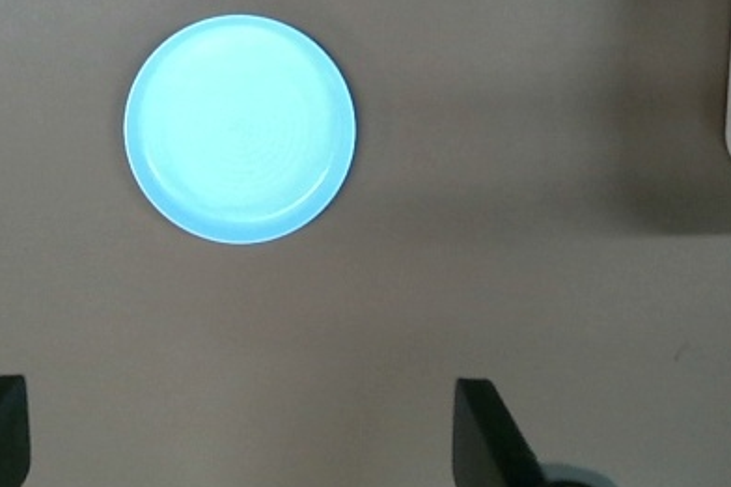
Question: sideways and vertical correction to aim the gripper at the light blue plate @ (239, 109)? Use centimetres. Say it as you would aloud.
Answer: Left: three centimetres and up: five centimetres

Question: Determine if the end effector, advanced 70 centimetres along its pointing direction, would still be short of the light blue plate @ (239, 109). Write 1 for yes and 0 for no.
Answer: 0

